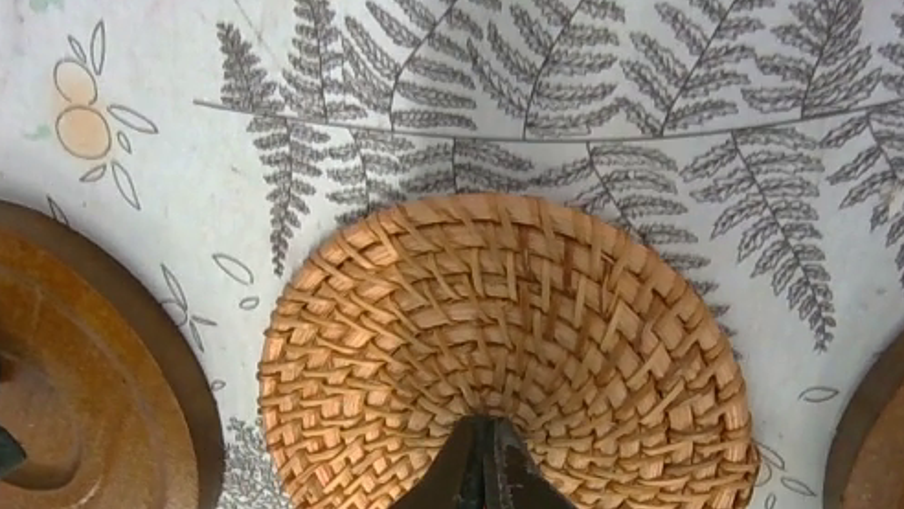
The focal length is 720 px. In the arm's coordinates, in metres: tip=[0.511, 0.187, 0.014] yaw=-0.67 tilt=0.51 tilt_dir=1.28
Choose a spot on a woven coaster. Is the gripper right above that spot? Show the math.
Woven coaster: at (443, 309)
Where the gripper would land: (493, 415)
Error right in the picture ≈ -0.008 m
Error up in the picture ≈ 0.025 m
Picture right, in the arm's axes = (cos(yaw), sin(yaw)) = (cos(-0.67), sin(-0.67)) = (0.784, -0.621)
Picture up, in the arm's axes = (-sin(yaw), cos(yaw)) = (0.621, 0.784)
Move = error right · picture right + error up · picture up = -0.008 · (0.784, -0.621) + 0.025 · (0.621, 0.784) = (0.009, 0.025) m
Target = tip + move = (0.511, 0.187) + (0.009, 0.025) = (0.520, 0.212) m
Length of the move = √(0.009² + 0.025²) = 0.027 m
Lined up (within 0.02 m)? 0.027 ≥ 0.02, so no
